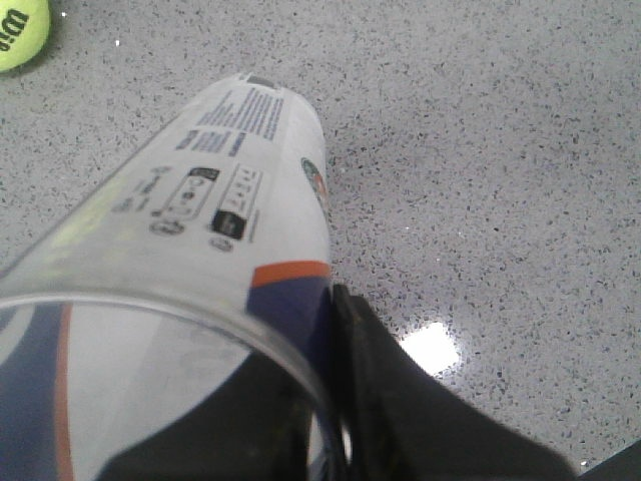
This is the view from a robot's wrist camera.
**Question:** Tell me: the surface at (218, 392) or the surface at (157, 57), which is nearer the camera? Use a full sentence.
**Answer:** The surface at (218, 392) and the surface at (157, 57) differ in depth, and the closer of them is the surface at (218, 392).

**Question:** For this image, determine the depth of the surface at (318, 261). Use a full sentence.
**Answer:** The distance between the lens and the surface at (318, 261) is 11.9 cm.

**Question:** how far is the surface at (579, 100) from the surface at (318, 261) in real life
Use a full sentence.
**Answer:** The direct distance between the surface at (318, 261) and the surface at (579, 100) works out to 24.8 cm.

**Question:** what is distance of the surface at (52, 357) to the camera
Use a full sentence.
**Answer:** The distance from the camera to the surface at (52, 357) is 12.8 cm.

**Question:** Let me know the depth of the surface at (579, 100). Use a full sentence.
**Answer:** The distance between the lens and the surface at (579, 100) is 29.5 cm.

**Question:** Is the surface at (516, 248) farther from the camera than the surface at (244, 281)? Answer yes or no.
**Answer:** yes

**Question:** What is the true 3D distance from the surface at (157, 57) to the surface at (244, 281)? Use a full sentence.
**Answer:** The direct distance between the surface at (157, 57) and the surface at (244, 281) works out to 24.5 cm.

